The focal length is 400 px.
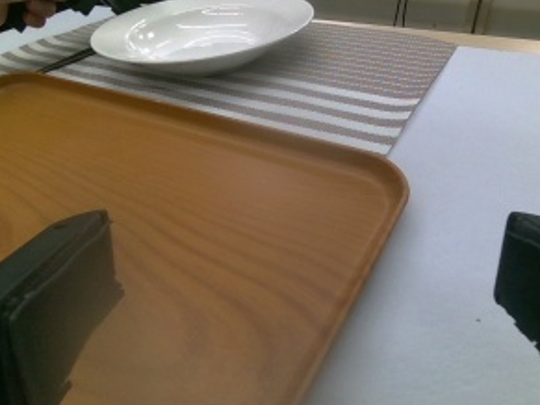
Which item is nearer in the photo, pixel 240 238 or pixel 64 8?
pixel 240 238

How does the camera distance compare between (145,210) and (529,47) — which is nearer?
(145,210)

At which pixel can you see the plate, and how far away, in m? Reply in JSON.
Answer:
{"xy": [199, 25], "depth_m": 0.440}

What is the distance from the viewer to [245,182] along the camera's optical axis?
23.1cm

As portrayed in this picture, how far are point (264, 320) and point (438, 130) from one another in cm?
18.0

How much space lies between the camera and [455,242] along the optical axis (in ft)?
0.629

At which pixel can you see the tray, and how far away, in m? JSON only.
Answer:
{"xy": [104, 199], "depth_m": 0.230}

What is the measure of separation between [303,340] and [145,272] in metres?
0.080

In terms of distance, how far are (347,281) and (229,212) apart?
0.240ft

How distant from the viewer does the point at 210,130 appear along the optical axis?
0.277m

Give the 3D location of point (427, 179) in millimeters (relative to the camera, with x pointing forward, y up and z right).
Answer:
(229, 13, 89)

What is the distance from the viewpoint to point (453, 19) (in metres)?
1.269

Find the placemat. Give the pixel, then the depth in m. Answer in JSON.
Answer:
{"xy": [375, 78], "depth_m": 0.331}

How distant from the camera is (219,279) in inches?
7.08

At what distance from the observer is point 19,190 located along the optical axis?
24.2 cm

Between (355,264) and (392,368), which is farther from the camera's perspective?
(355,264)

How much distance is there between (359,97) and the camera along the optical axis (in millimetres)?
308

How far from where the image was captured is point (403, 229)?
20.1cm

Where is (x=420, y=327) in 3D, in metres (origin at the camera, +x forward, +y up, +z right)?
(0.159, -0.049, 0.059)
